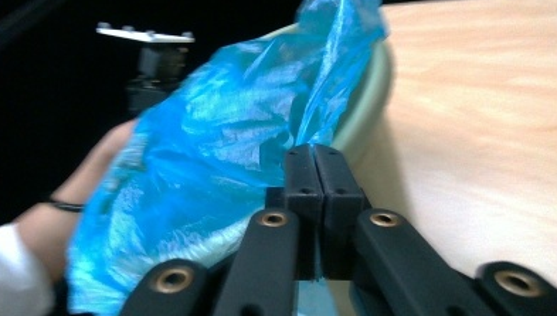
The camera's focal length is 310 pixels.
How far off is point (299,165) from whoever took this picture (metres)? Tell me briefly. Seen from the camera, point (299,165) lies at a depth of 0.099 metres.
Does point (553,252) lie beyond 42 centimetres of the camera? no
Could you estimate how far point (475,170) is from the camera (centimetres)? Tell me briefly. The z-distance from the camera to point (475,170) is 30.3 centimetres.
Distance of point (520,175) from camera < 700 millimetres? yes
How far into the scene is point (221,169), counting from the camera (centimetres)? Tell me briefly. From where the picture was taken, point (221,169) is about 18.9 centimetres away.
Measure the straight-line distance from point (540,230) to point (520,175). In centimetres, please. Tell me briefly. Between point (540,230) and point (520,175), the distance is 5.7 centimetres.
